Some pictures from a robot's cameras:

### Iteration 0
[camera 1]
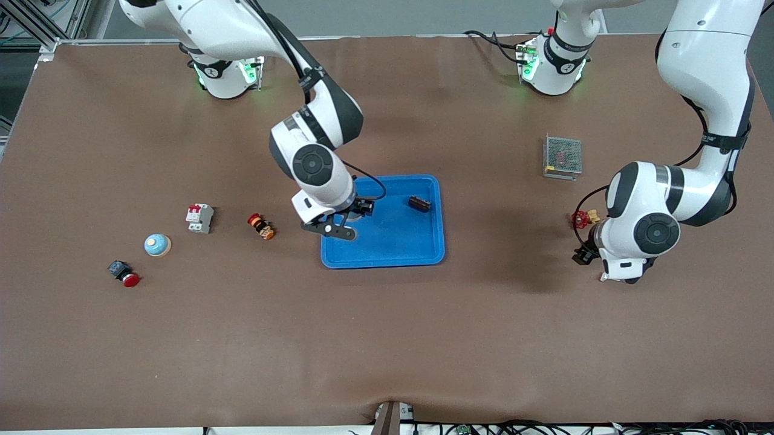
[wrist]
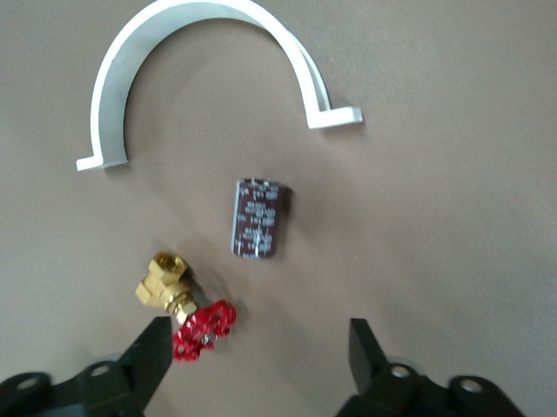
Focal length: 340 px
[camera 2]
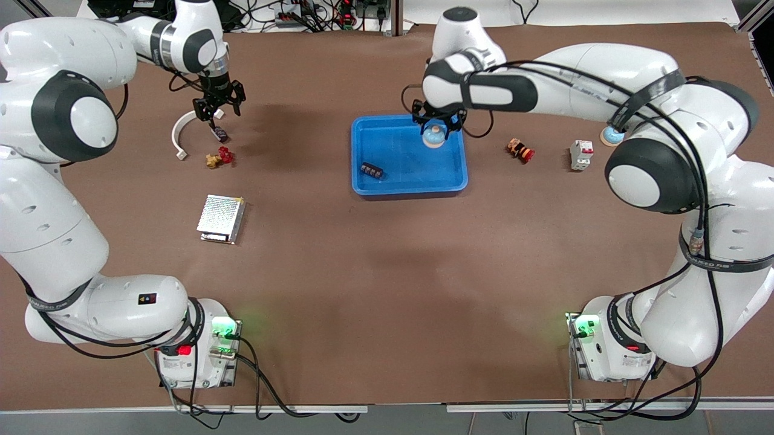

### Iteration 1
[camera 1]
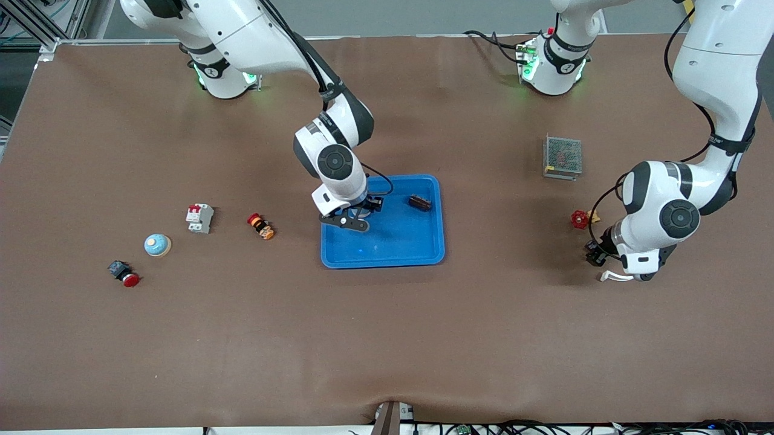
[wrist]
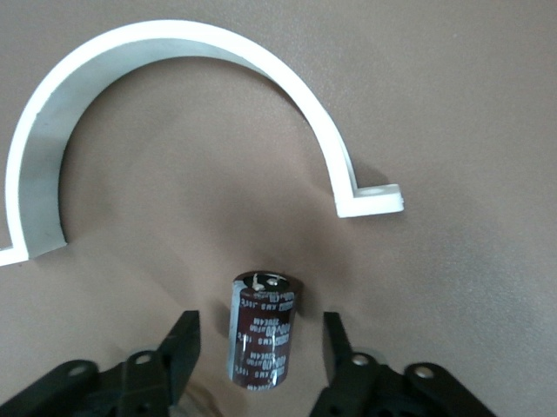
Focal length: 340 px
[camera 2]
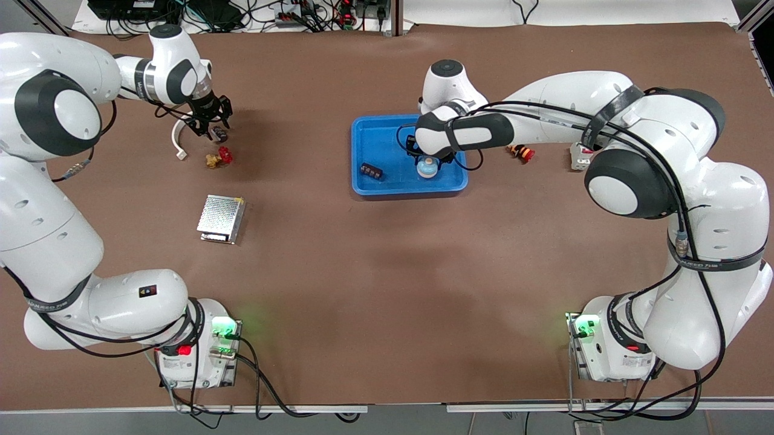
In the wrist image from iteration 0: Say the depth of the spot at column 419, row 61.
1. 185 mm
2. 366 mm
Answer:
1. 185 mm
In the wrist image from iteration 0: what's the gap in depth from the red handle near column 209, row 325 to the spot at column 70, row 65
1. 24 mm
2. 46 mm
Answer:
2. 46 mm
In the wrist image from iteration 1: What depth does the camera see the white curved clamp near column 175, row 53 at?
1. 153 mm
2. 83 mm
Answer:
1. 153 mm
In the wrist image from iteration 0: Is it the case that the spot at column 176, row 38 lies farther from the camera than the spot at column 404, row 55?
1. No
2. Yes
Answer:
2. Yes
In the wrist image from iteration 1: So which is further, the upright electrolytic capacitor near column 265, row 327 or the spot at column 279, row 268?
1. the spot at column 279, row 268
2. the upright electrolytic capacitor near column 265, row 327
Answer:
1. the spot at column 279, row 268
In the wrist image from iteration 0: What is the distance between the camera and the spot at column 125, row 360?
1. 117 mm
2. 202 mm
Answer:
1. 117 mm
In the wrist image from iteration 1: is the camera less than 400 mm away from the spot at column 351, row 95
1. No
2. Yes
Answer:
2. Yes
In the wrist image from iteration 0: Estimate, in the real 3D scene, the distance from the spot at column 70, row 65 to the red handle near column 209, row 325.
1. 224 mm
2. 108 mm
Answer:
1. 224 mm
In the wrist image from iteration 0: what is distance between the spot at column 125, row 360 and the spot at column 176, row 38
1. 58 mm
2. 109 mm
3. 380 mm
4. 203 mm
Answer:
4. 203 mm
